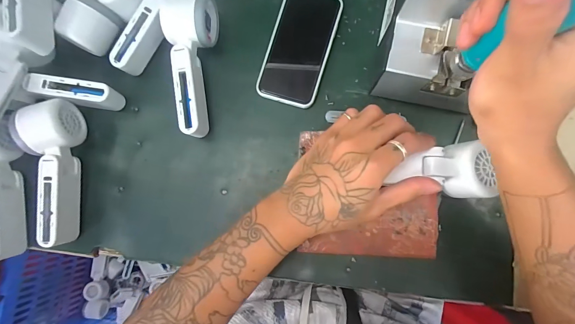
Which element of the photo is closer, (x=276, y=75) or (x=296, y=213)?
(x=296, y=213)

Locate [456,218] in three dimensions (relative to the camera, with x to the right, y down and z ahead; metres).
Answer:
(0.204, 0.068, 0.370)

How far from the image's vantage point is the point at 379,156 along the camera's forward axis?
25.5 cm

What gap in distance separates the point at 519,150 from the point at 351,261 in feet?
0.674

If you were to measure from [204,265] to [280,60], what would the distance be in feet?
0.820

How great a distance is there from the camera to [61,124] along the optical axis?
1.124ft

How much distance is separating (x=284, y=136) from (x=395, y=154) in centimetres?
15.3

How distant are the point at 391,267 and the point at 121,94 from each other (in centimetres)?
38.8

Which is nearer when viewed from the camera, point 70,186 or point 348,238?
point 348,238

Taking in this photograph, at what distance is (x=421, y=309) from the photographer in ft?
1.655

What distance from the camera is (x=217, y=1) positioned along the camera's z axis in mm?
395

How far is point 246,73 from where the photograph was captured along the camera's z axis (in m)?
0.378

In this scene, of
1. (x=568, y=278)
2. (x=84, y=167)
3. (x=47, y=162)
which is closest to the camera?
(x=568, y=278)

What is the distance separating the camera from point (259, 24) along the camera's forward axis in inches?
15.16

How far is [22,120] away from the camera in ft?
1.117

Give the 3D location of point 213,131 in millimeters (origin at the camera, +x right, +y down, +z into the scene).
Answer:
(-92, -38, 384)

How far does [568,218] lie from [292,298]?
0.380 m

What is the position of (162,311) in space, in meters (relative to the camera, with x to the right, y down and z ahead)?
(-0.117, 0.140, 0.287)

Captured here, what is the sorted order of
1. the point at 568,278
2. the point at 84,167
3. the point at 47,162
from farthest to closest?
the point at 84,167, the point at 47,162, the point at 568,278

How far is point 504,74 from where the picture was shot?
185 mm

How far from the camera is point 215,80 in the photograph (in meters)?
0.384

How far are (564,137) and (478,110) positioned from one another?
237 millimetres
